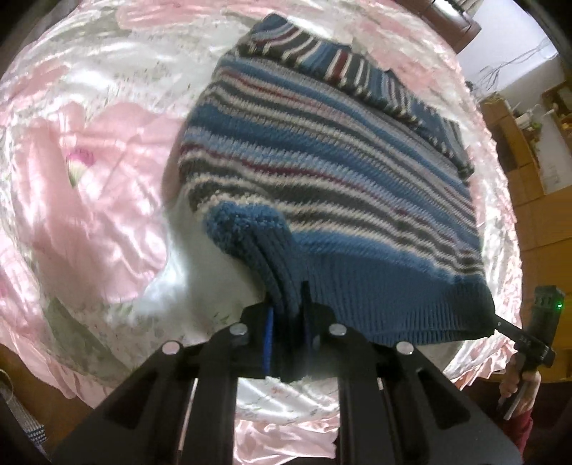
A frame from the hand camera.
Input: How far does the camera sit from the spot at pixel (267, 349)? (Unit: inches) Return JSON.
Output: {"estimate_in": 2.8}
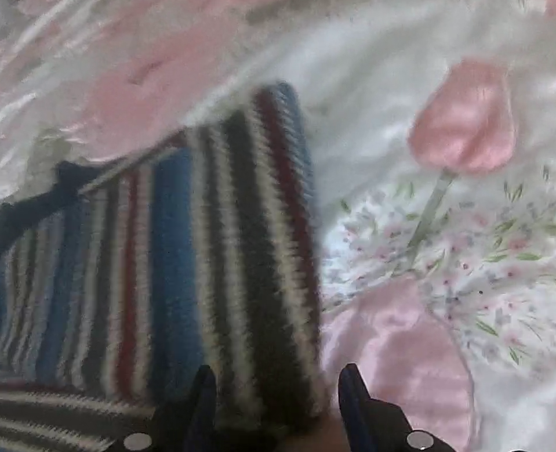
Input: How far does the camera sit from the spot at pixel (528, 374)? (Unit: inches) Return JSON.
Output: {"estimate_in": 4.0}
